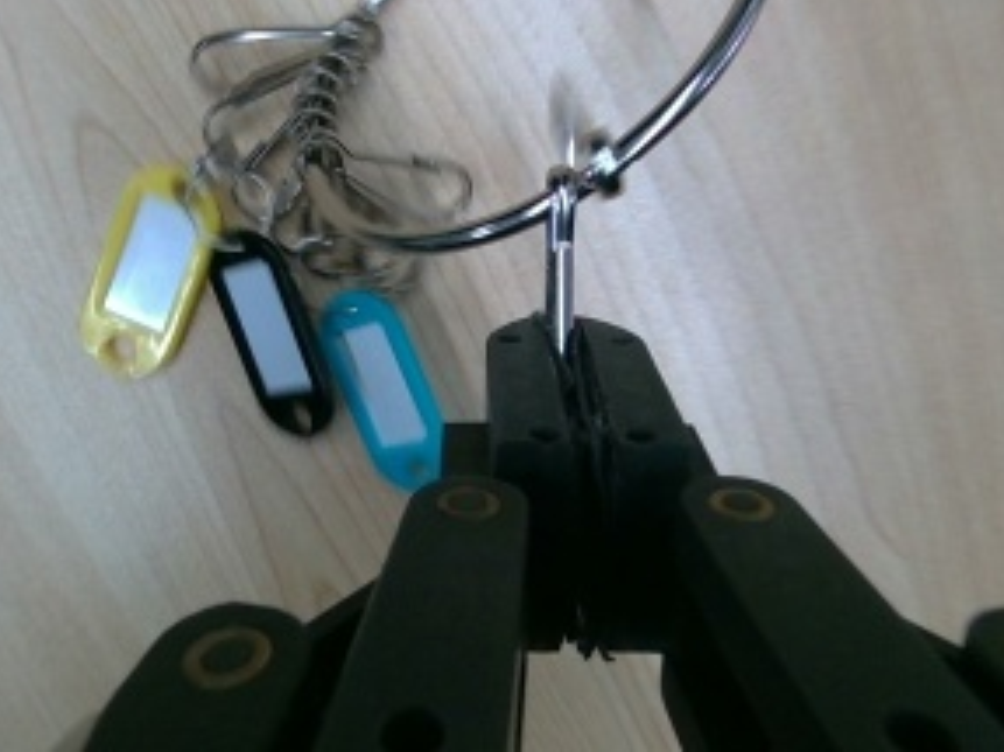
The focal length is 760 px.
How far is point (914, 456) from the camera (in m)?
0.182
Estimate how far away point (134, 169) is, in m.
0.160
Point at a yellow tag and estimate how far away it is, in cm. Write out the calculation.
Location: (166, 222)
Endpoints: (117, 372), (185, 170)
Apparent size = sqrt((185 - 117)^2 + (372 - 170)^2) = 213 px
Real size ≈ 4.7 cm
Depth = focal length * real size / apparent size = 760 * 4.7 / 213 = 16.8 cm
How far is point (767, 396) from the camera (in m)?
0.178
